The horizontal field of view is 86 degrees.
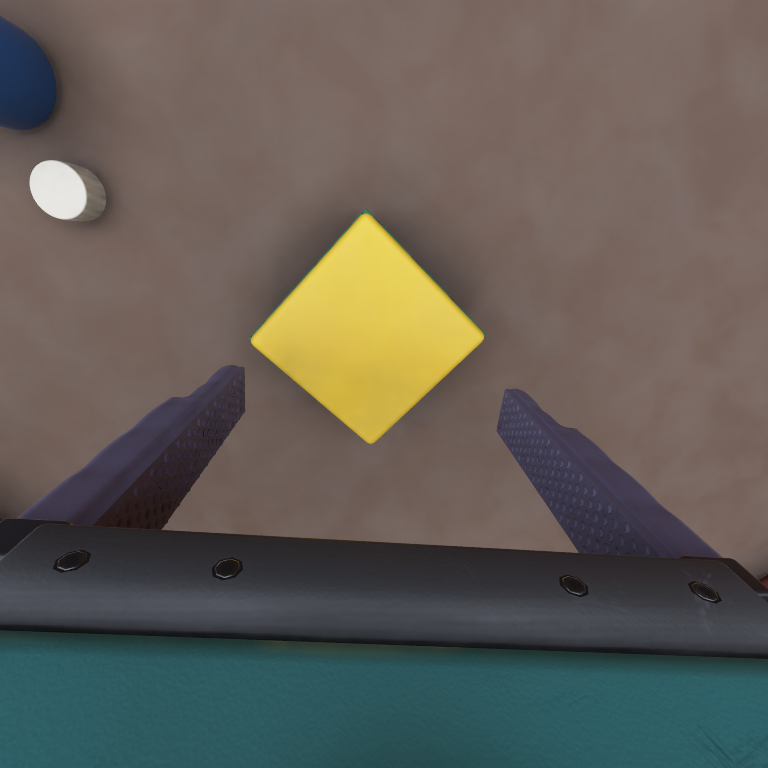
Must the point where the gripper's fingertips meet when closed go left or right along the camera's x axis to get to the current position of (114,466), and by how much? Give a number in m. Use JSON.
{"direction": "left", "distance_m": 0.067}

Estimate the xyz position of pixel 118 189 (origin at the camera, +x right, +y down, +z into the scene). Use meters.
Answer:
(-0.168, -0.123, 0.261)

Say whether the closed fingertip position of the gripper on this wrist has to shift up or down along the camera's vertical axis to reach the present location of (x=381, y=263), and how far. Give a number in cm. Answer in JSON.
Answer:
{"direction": "up", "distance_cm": 7.3}

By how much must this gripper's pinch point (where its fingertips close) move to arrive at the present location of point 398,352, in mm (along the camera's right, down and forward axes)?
(13, -26, 30)

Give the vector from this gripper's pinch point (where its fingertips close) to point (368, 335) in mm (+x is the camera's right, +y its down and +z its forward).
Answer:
(-5, -36, 26)

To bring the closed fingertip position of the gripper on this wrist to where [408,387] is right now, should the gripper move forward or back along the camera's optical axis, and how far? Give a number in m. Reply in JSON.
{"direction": "forward", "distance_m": 0.038}

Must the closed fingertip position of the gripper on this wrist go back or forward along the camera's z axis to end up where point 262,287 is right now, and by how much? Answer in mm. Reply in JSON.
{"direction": "forward", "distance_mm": 76}

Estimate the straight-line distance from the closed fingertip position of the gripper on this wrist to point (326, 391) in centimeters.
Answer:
4.7

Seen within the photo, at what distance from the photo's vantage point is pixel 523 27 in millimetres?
242

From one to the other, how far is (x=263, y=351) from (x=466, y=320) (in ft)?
0.385

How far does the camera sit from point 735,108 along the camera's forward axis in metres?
0.260

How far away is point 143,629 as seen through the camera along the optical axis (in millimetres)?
57

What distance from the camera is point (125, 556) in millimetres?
67

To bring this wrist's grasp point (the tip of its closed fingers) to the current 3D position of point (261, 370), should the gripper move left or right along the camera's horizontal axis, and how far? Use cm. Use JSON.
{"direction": "left", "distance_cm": 8.6}

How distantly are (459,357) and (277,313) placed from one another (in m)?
0.107

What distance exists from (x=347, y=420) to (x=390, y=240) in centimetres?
10.7

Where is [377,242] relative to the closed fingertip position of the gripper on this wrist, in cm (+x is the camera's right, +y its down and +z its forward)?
(0.1, -8.3, 1.0)

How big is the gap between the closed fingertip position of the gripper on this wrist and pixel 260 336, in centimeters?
7.8

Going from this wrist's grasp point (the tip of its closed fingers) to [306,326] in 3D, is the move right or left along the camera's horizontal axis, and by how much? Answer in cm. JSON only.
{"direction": "left", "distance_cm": 3.9}

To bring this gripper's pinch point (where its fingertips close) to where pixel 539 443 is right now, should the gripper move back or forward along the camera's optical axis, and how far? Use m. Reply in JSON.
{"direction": "back", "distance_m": 0.042}
